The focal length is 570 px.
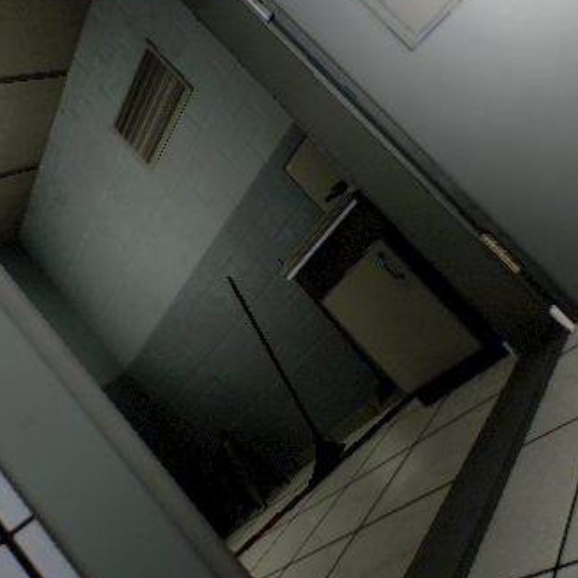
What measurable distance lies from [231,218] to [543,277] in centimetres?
224

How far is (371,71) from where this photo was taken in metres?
2.04

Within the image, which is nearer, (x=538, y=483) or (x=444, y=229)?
(x=538, y=483)

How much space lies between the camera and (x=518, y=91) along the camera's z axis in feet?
6.25

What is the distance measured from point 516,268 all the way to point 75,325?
4304 millimetres

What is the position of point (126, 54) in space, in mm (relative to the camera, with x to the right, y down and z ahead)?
(-1084, -1586, 3744)

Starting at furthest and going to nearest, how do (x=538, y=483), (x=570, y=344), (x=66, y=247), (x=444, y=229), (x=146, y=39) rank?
(x=66, y=247) > (x=146, y=39) > (x=444, y=229) > (x=570, y=344) > (x=538, y=483)

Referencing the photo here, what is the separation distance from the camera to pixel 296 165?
3.29 m

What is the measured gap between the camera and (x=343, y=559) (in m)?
1.88

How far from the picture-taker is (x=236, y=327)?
165 inches

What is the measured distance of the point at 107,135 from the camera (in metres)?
4.18

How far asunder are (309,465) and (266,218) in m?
1.84

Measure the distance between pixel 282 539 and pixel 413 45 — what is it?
2294 millimetres

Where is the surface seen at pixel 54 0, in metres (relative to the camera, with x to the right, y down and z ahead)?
(-1.48, -1.83, 3.52)

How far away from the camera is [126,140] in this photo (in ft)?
13.3

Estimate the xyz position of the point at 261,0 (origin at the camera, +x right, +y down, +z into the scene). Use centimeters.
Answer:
(-11, -115, 220)

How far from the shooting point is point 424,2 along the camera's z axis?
2595 millimetres

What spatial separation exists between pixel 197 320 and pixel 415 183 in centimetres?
267

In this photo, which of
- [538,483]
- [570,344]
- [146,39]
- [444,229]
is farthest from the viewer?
[146,39]

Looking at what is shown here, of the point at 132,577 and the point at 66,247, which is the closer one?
the point at 132,577

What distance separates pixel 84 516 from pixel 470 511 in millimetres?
893

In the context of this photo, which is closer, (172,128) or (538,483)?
(538,483)

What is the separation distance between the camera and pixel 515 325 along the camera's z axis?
210 centimetres
